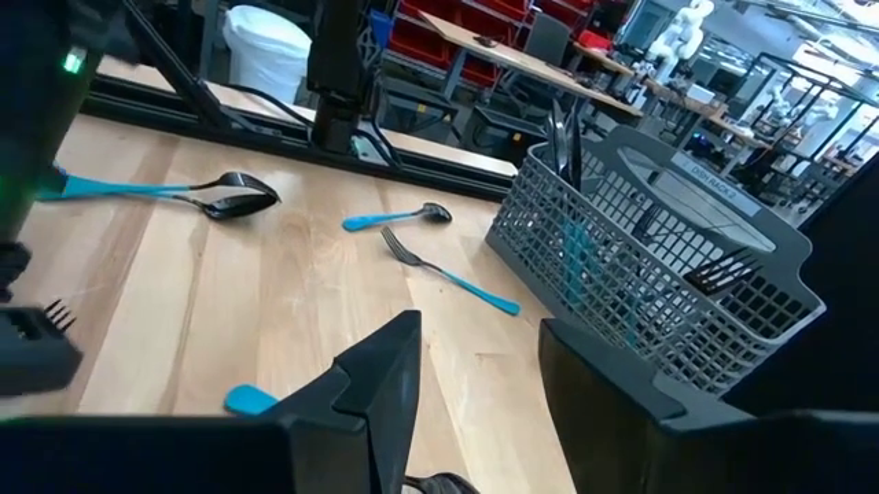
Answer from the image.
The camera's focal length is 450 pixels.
Question: left/right distance from the fingertips to the fork @ (407, 258)
A) left by 5 cm
B) right by 5 cm
Answer: A

Question: Does the light-blue handle @ (508, 306) appear on the left or right relative to the tool tip?
A) left
B) right
Answer: B

Question: If I wanted my jaws lined up with the basket @ (602, 246), how far would I slide sideways?
A) right by 15 cm
B) left by 15 cm
Answer: A

Question: how far forward must the claw go to be level with the light-blue handle @ (508, 306)
A) 34 cm
B) 69 cm
Answer: A

